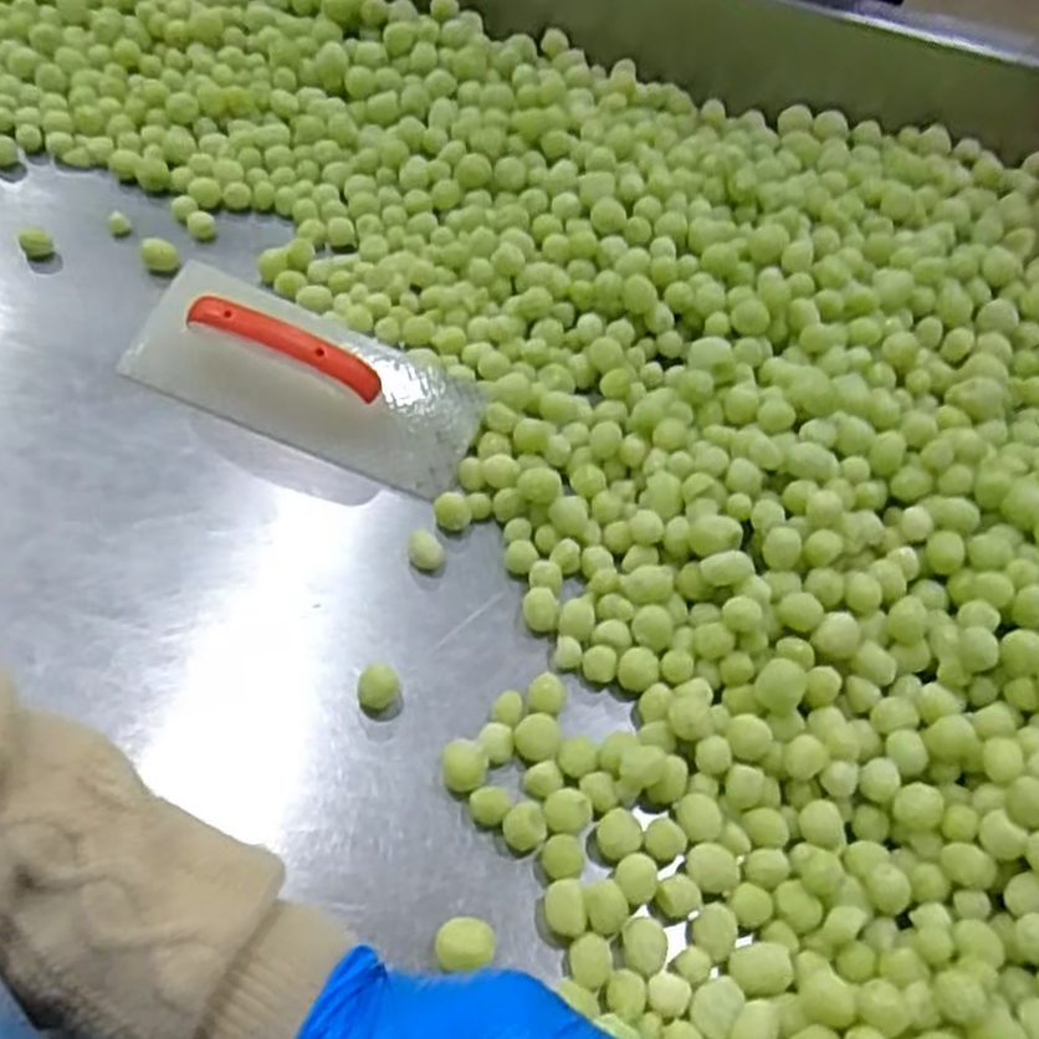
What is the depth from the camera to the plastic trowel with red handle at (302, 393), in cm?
74.4
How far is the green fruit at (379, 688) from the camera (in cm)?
62.9
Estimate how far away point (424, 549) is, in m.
0.689
